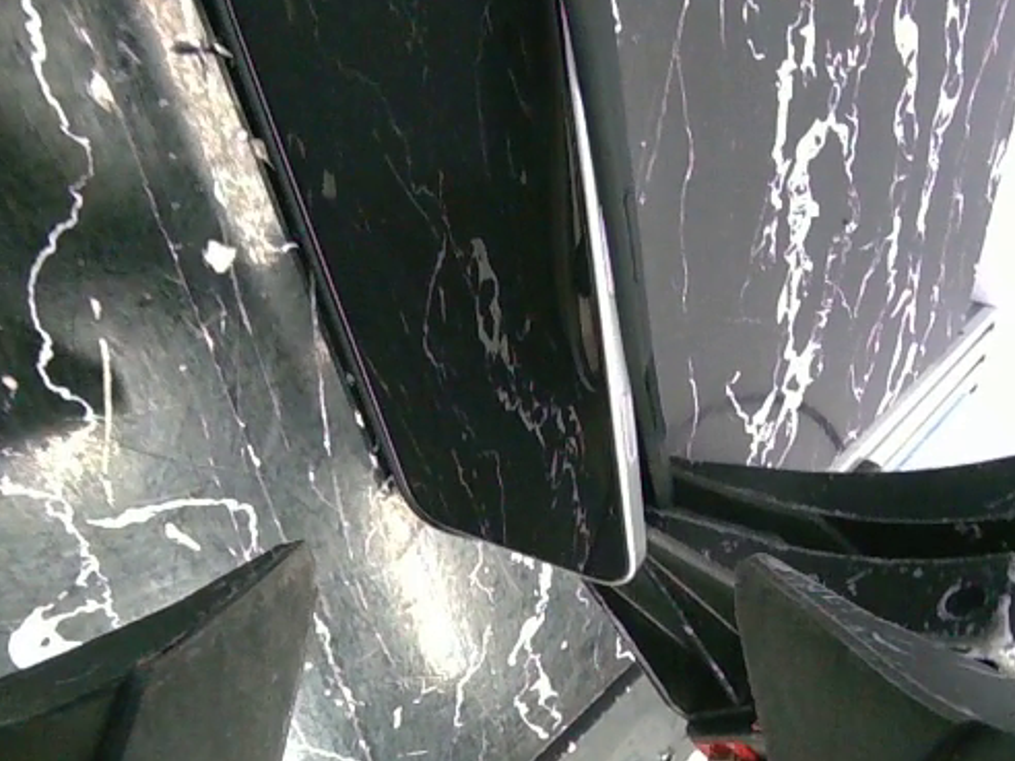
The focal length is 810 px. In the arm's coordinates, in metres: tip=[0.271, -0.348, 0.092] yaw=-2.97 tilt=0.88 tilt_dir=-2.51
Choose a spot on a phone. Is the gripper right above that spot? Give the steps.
Phone: pixel (454, 271)
Going straight down, the gripper lands at: (294, 430)
Error right in the picture ≈ 0.014 m
Error up in the picture ≈ 0.046 m
Picture right, in the arm's axes = (cos(yaw), sin(yaw)) = (cos(-2.97), sin(-2.97)) = (-0.985, -0.171)
Picture up, in the arm's axes = (-sin(yaw), cos(yaw)) = (0.171, -0.985)
Move = error right × picture right + error up × picture up = 0.014 × (-0.985, -0.171) + 0.046 × (0.171, -0.985) = (-0.006, -0.048) m
Target = tip + move = (0.271, -0.348) + (-0.006, -0.048) = (0.265, -0.396) m
Length of the move = √((-0.006)² + (-0.048)²) = 0.048 m
Lined up (within 0.02 m)? 0.048 ≥ 0.02, so no
